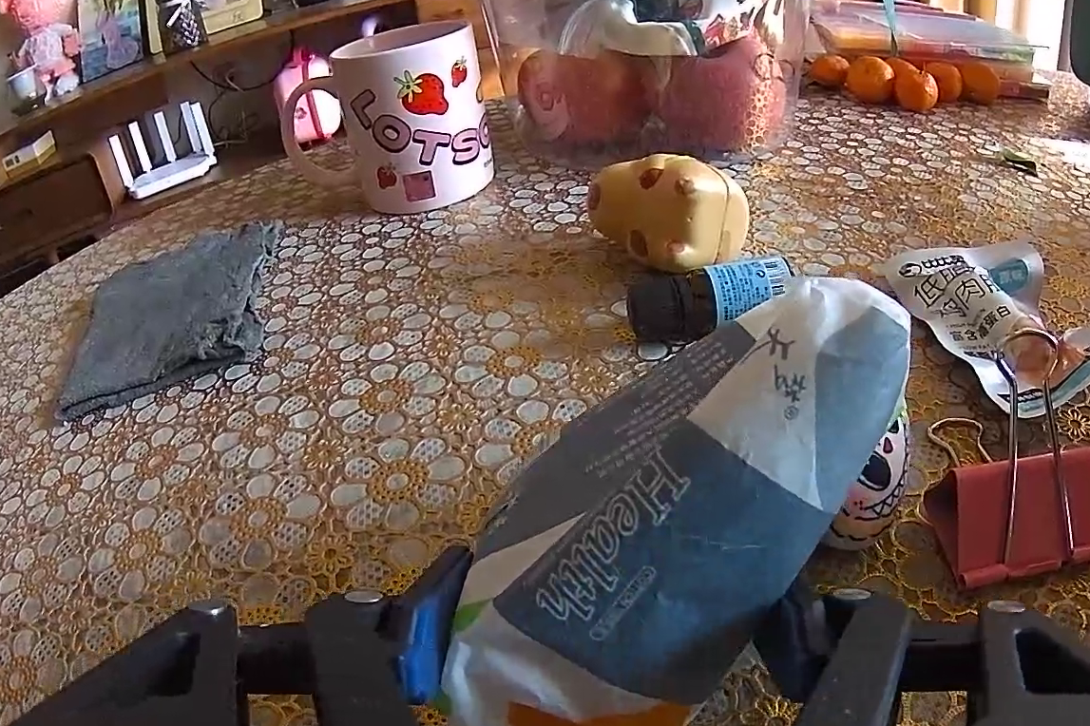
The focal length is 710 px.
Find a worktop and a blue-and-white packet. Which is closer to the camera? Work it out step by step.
Worktop: at (330, 442), depth ≈ 23.5 cm
Blue-and-white packet: at (672, 507), depth ≈ 10.3 cm
Compare the depths: 10.3 < 23.5
Closer to the camera: blue-and-white packet
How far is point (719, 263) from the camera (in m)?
0.26
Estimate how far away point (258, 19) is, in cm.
145.5
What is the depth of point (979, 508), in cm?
16.4
